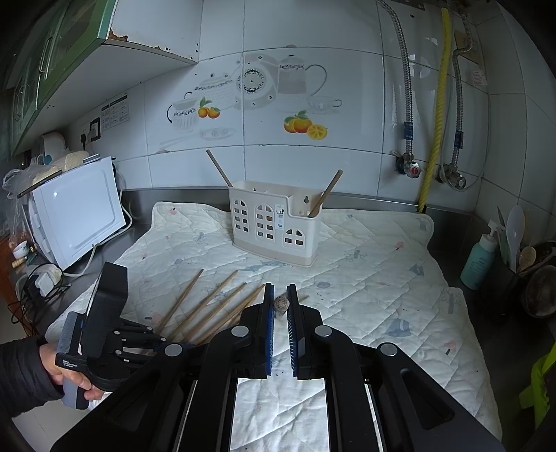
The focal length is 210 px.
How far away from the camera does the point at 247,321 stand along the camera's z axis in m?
0.09

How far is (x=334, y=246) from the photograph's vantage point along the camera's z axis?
1.604ft

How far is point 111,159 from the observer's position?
1.700 feet

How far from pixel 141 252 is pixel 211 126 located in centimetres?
36.5

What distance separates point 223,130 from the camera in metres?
0.48

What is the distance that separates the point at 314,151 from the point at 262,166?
0.434 feet

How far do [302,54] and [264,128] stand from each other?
20.7 centimetres

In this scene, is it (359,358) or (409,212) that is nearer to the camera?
(359,358)

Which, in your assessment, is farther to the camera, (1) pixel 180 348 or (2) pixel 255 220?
(2) pixel 255 220

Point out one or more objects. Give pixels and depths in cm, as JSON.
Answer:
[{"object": "holder", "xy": [274, 222], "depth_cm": 40.8}]

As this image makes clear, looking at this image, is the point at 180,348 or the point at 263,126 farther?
the point at 263,126

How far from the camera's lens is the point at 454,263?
1.354 ft

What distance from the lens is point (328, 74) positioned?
0.36 metres

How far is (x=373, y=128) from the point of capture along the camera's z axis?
404 millimetres

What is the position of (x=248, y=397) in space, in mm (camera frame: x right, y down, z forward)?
(-34, 187, 197)

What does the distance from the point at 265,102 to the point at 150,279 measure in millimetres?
464

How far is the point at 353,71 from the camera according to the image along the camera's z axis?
0.35m

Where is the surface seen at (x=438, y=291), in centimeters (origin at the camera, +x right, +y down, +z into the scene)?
(31.5, 10.7, 32.1)
